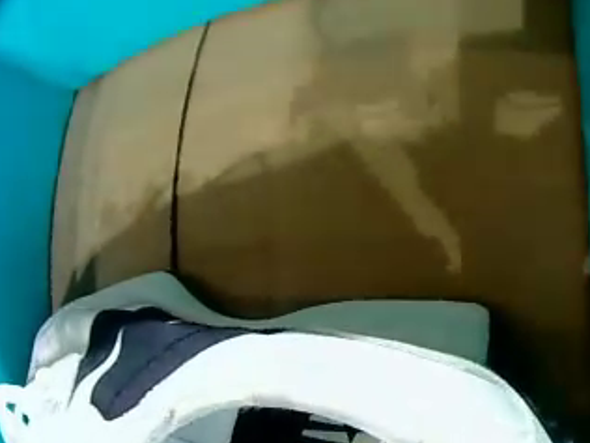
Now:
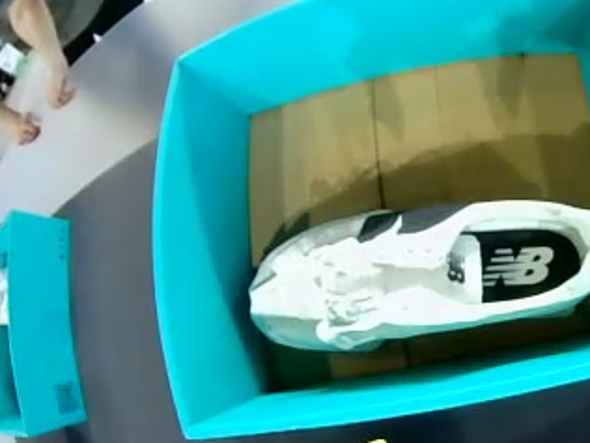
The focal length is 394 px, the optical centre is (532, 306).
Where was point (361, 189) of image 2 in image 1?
[149, 225]
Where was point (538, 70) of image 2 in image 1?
[489, 7]
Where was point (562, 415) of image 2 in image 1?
out of view
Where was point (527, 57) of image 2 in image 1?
out of view
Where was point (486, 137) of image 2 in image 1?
[355, 130]
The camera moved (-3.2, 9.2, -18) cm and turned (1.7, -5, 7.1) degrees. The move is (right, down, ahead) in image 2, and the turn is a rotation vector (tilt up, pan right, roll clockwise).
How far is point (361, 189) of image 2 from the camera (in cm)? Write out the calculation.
Match in image 1: (149, 225)
Lens distortion: too large to triangulate
Estimated depth ≈ 32.4 cm
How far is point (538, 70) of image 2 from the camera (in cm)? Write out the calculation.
Match in image 1: (489, 7)
Lens distortion: too large to triangulate
Estimated depth ≈ 34.6 cm
